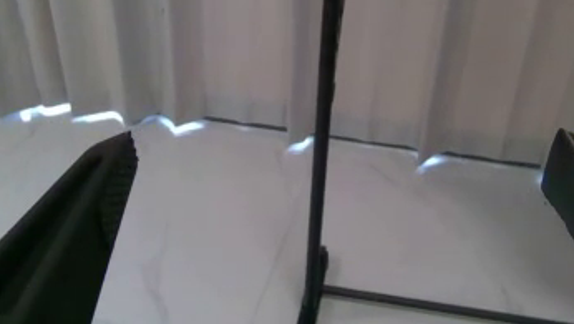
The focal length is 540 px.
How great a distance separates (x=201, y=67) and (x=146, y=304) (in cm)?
86.8

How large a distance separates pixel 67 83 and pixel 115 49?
0.727ft

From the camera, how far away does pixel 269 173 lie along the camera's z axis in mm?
1549

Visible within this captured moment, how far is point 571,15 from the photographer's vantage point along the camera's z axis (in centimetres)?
144.6

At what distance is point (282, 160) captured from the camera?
5.272 ft

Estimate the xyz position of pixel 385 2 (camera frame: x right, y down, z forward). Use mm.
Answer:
(284, -454, 1530)

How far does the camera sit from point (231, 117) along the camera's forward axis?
5.916 feet

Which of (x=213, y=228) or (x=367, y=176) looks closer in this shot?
(x=213, y=228)

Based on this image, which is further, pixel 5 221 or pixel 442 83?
pixel 442 83

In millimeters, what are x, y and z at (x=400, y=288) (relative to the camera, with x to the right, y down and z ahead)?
(255, 281, 1192)

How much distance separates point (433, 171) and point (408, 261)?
430 mm

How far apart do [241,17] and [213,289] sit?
2.799 feet

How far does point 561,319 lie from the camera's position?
1.132 m

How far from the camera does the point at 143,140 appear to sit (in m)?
1.651

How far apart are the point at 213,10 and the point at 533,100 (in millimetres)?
997

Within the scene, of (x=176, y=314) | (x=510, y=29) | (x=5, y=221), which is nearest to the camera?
(x=176, y=314)

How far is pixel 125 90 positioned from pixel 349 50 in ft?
2.345

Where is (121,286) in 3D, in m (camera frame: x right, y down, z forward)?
(-0.349, 0.265, 1.150)

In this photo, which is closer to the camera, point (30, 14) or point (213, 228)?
point (213, 228)

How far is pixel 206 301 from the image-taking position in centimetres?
112.7

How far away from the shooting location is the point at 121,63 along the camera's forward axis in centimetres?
168.1

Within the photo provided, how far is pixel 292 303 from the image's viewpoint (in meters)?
1.139

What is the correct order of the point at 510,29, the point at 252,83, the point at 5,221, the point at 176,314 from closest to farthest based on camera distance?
the point at 176,314 → the point at 5,221 → the point at 510,29 → the point at 252,83
